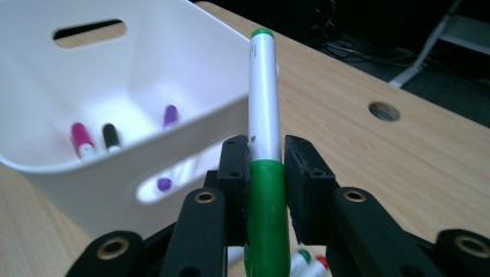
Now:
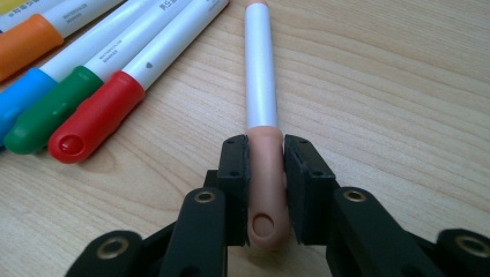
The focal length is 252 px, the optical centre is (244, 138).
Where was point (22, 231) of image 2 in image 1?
out of view
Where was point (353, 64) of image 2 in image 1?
out of view
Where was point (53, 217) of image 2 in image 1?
out of view
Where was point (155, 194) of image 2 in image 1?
out of view
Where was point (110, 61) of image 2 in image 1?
out of view
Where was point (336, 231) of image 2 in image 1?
on the gripper
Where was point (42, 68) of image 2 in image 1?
out of view
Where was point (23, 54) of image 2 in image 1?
out of view
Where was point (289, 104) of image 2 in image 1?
out of view
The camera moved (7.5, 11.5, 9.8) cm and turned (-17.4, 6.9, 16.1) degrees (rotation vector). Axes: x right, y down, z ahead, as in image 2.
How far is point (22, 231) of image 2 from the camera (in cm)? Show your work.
Match in image 1: out of view, so can't triangulate
Estimated depth ≈ 10.3 cm
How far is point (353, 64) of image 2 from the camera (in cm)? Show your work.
Match in image 1: out of view, so can't triangulate
Estimated depth ≈ 14.3 cm
